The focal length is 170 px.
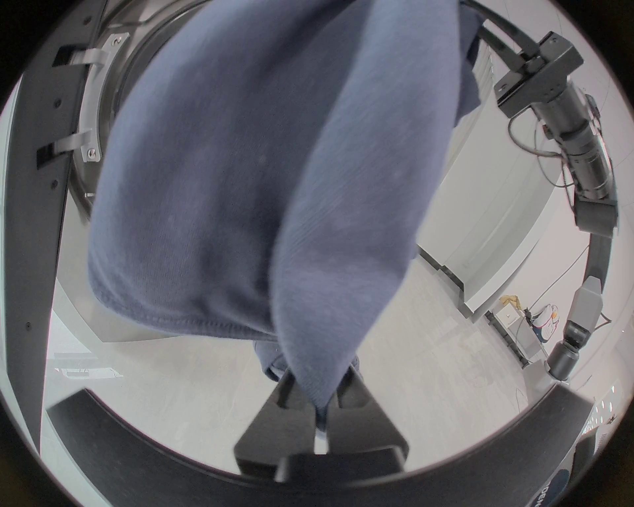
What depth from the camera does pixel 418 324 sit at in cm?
84.4

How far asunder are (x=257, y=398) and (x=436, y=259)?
252.6 centimetres

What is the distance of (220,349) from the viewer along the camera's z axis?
0.362 meters

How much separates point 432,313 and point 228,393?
4.153 feet

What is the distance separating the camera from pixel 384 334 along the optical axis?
0.671m

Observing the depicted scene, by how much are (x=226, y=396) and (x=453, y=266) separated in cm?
266.9

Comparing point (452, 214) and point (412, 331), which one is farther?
point (452, 214)

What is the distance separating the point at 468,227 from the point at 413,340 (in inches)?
76.86

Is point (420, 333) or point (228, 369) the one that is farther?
point (420, 333)

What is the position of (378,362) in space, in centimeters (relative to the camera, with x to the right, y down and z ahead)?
(22.9, 40.2, 54.1)

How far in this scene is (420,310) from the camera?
989 mm

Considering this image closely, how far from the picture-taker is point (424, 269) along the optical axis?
1.747 meters

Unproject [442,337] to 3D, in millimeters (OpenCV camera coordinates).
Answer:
(788, 530, 850)

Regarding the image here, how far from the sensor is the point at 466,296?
4.613 feet

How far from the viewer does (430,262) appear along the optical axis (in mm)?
2110

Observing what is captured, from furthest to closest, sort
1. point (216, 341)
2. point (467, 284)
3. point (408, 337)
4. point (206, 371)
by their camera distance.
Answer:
point (467, 284) > point (408, 337) > point (216, 341) > point (206, 371)

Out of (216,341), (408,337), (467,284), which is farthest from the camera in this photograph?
(467,284)

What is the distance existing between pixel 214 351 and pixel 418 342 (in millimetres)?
875

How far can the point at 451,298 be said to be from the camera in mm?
1486

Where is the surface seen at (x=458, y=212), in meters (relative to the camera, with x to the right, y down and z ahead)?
(1.851, -0.526, 1.809)

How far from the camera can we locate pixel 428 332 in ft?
2.707

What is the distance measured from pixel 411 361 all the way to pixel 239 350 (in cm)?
68.1

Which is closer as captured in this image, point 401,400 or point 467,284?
point 401,400
